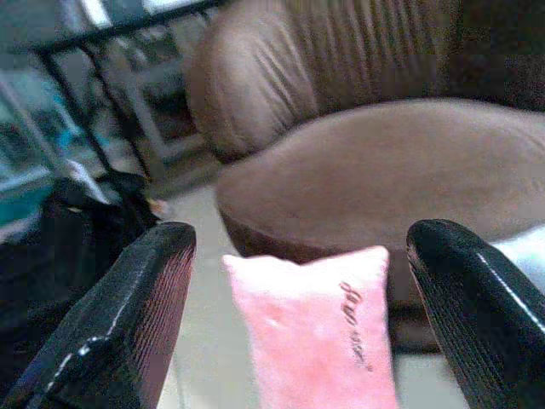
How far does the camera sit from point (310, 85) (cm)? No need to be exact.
88 cm

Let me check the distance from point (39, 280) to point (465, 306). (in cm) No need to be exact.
102 cm

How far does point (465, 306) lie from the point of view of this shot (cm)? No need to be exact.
7 cm

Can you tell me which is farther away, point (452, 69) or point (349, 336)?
point (452, 69)

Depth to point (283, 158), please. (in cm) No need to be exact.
75 cm

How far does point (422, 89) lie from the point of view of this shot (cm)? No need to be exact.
87 cm

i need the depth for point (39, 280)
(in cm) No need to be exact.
87 cm

